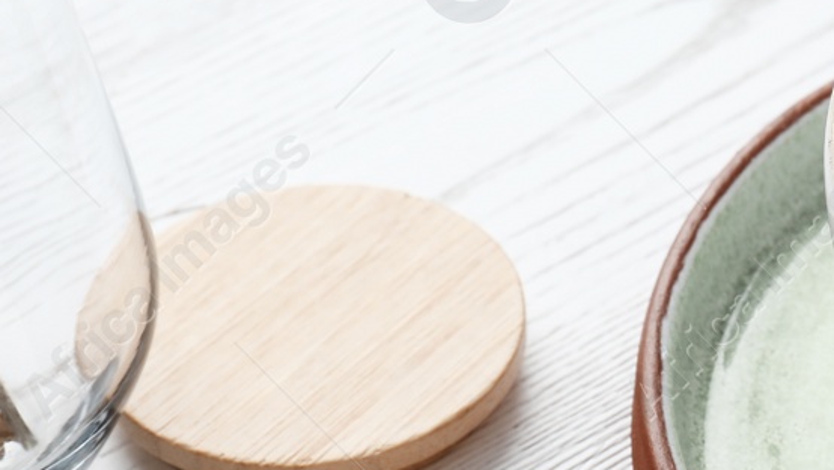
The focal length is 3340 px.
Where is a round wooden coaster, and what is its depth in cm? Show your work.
Location: (324, 336)
Edges: (136, 384), (517, 292)
Size in pixels = √((517 − 136)² + (384 − 292)²) = 392 px
Actual size ≈ 6.3 cm
Depth = focal length × actual size / size in pixels = 3340 × 6.3 / 392 = 53.7 cm
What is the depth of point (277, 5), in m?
0.635
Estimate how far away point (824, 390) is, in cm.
52.4
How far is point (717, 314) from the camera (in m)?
0.531
